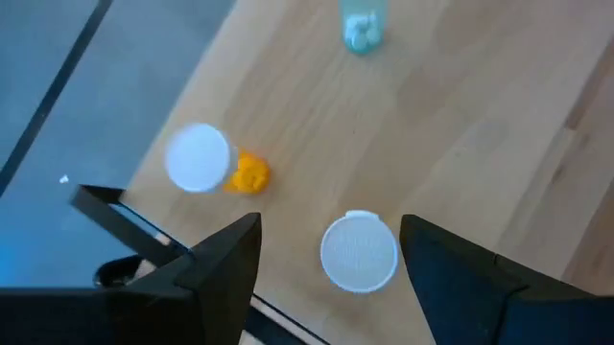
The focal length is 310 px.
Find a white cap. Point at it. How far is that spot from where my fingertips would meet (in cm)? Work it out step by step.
Where the fingertips would meet: pixel (337, 229), depth ≈ 11.0 cm
White cap: pixel (201, 153), depth ≈ 11.9 cm
Ahead = object depth - fingertip depth = 11.9 - 11.0 = 0.9 cm
Right of the fingertips ≈ -5.1 cm
Down from the fingertips ≈ -2.7 cm
Total distance = sqrt(ahead^2 + right^2 + down^2) = sqrt(0.9^2 + (-5.1)^2 + (-2.7)^2) = 5.8 cm
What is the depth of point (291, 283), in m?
0.167
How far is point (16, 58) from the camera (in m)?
1.459
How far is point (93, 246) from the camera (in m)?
1.299
